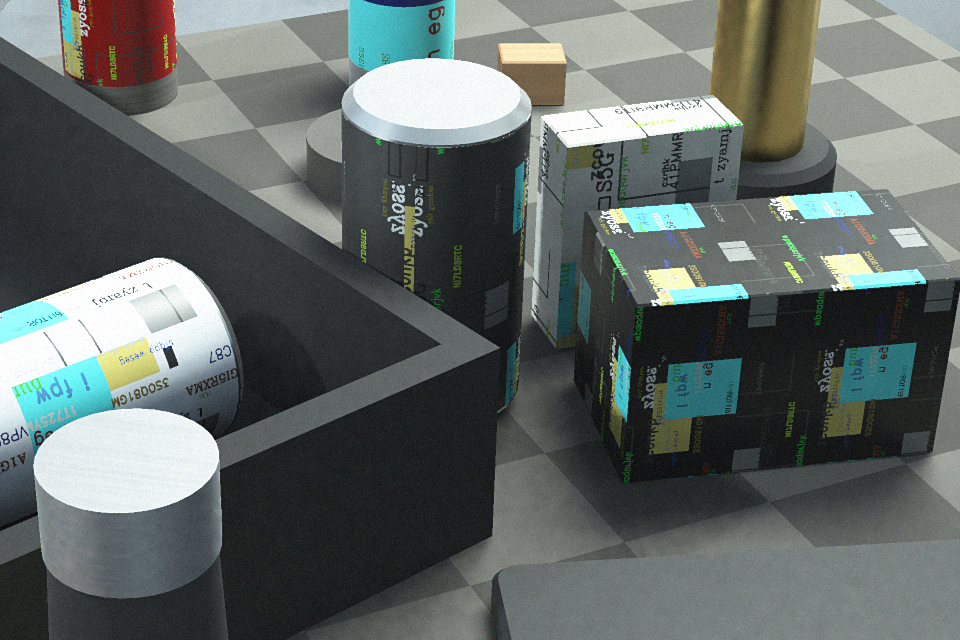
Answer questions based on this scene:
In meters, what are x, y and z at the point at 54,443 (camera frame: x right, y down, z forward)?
(-0.070, 0.020, 0.348)

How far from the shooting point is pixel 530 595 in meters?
0.668

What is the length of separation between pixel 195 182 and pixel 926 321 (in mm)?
266

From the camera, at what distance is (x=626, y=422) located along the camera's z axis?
2.390 ft

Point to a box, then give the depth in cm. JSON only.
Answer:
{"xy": [761, 333], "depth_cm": 72.1}

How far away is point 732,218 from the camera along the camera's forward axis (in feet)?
2.493

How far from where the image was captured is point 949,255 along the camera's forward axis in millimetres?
894

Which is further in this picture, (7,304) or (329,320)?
(7,304)

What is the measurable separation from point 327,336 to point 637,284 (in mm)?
108

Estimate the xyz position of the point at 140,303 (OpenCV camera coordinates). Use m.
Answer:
(-0.114, -0.006, 0.708)

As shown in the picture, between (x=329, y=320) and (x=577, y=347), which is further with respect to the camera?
(x=577, y=347)

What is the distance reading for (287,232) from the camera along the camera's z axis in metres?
0.738

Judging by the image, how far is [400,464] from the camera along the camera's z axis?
0.666m

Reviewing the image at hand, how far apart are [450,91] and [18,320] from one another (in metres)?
0.167

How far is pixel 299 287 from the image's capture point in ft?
2.402

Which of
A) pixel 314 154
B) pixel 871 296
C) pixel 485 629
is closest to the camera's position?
pixel 485 629

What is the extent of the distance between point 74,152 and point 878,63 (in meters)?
0.437

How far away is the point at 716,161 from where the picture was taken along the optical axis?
2.620ft
